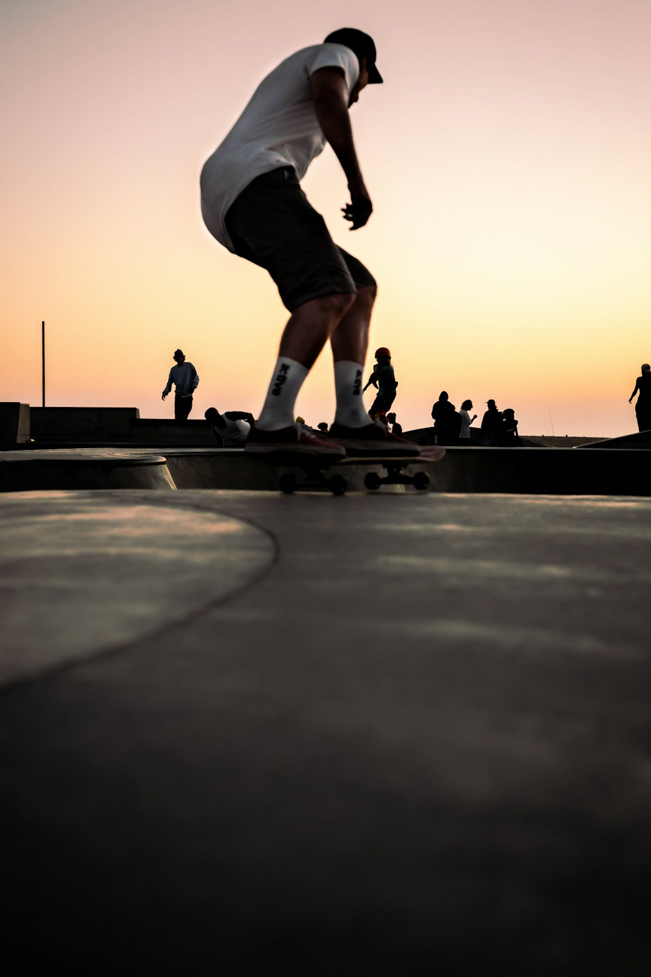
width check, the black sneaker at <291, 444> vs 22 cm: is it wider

No

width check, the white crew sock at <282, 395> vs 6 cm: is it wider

Yes

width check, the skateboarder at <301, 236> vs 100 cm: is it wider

No

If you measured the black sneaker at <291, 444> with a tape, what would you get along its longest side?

32 cm

